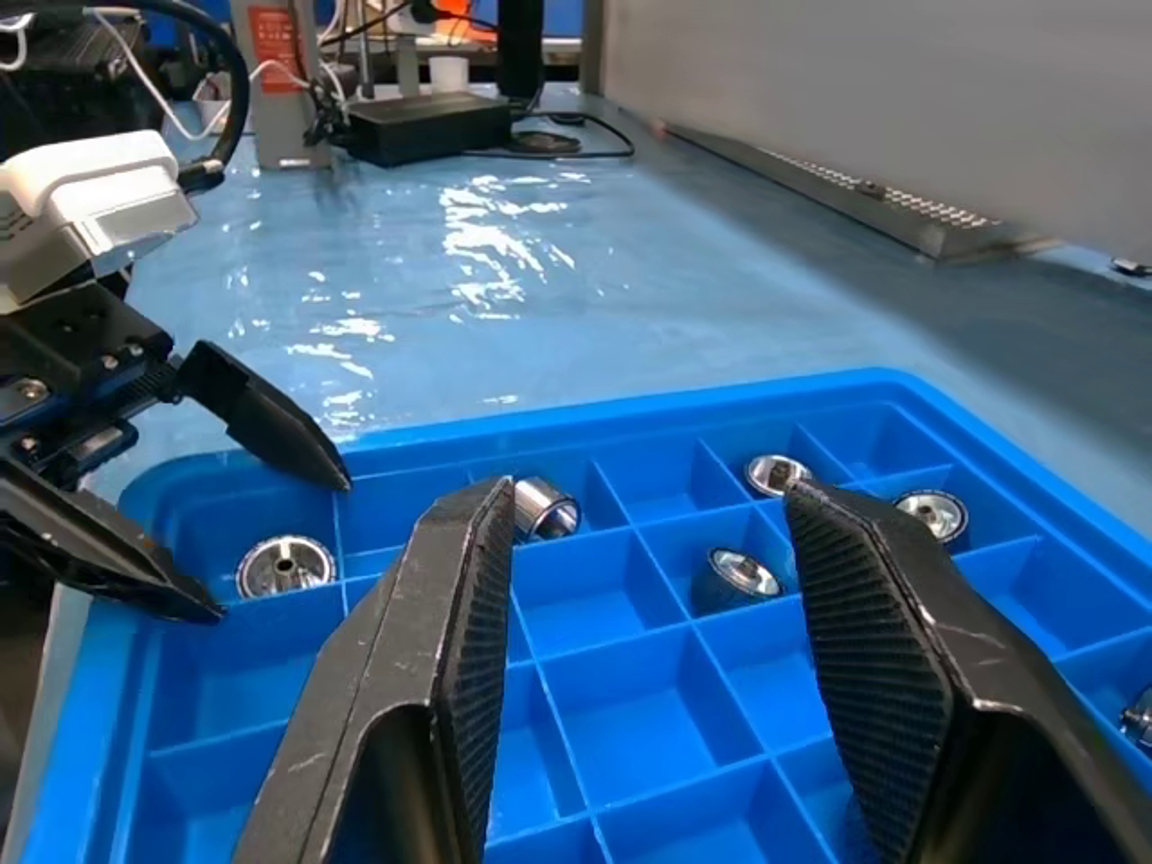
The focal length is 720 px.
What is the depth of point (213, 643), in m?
0.227
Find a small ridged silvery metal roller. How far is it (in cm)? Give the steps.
Pixel: (733, 580)
Endpoints: (692, 586), (766, 568)
Size in the image = √((766 − 692)² + (586 − 568)²) = 76 px
Physical size ≈ 2.7 cm
Depth = focal length × physical size / size in the image = 720 × 2.7 / 76 = 25.6 cm
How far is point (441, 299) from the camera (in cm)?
50.6
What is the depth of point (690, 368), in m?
0.443
